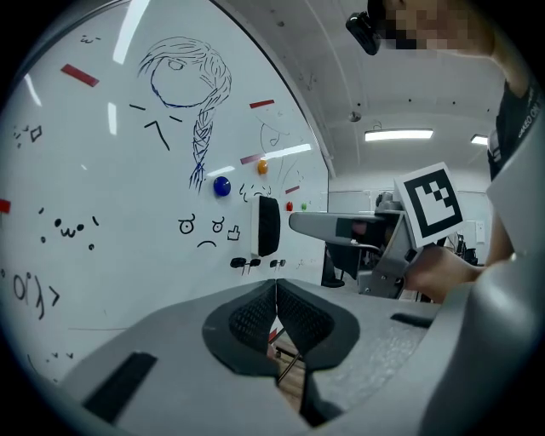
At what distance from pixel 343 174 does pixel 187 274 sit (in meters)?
3.50

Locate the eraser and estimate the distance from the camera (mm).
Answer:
[267, 226], 238 mm

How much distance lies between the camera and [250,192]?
0.790ft

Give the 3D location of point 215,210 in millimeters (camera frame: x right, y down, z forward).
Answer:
(-85, -9, 180)

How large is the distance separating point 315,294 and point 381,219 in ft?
0.30

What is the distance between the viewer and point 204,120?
5.90 inches

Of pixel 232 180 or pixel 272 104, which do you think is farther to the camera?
pixel 272 104

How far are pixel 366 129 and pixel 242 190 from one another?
118.35 inches

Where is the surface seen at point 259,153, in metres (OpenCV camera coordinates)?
(-0.030, -0.136, 0.258)

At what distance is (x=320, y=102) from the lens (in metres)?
1.84

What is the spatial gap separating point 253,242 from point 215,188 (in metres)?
0.12

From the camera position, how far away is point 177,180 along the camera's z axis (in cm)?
13.1

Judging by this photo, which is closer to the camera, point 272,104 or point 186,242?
point 186,242

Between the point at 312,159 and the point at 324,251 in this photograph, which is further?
the point at 324,251

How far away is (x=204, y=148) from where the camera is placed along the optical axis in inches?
6.20

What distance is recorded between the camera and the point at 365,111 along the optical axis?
167.9cm

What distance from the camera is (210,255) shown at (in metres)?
0.17

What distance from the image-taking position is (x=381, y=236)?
4.12 inches
